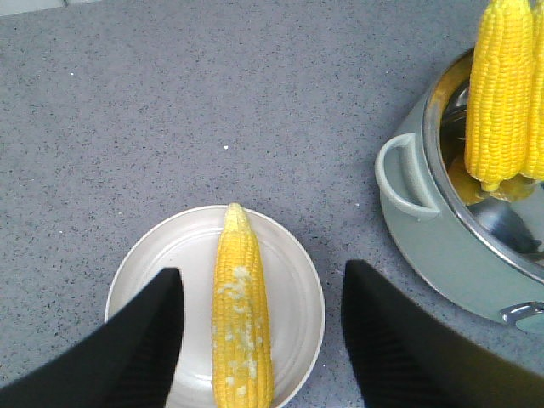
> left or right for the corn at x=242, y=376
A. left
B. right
A
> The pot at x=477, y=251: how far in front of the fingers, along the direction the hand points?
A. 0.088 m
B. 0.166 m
B
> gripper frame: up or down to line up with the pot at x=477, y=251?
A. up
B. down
B
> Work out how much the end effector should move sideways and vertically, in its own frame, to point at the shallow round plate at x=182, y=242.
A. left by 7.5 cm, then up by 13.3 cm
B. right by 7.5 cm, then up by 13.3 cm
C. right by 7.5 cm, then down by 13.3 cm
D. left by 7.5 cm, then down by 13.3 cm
D
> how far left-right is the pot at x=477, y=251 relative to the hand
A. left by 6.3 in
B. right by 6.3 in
B
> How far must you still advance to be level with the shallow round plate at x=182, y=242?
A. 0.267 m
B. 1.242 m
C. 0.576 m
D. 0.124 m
A
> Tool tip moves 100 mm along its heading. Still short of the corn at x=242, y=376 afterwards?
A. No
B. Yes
B
